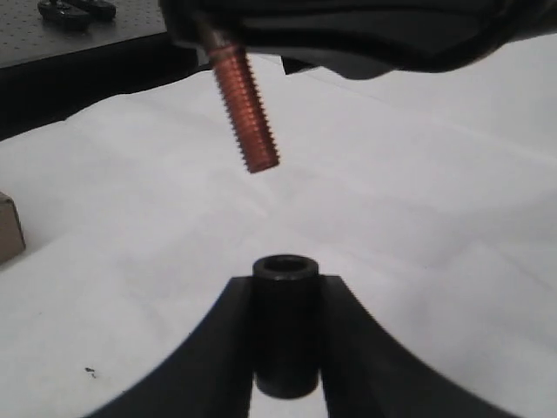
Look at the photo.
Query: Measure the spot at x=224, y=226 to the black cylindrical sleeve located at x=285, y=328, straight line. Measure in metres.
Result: 0.296 m
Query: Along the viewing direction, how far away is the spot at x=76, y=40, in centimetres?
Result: 60.0 cm
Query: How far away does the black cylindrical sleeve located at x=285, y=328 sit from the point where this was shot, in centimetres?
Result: 10.7 cm
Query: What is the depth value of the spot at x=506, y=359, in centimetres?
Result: 31.7 cm
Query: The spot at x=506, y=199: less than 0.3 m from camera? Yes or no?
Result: no
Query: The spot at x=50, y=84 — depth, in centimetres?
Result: 56.1 cm
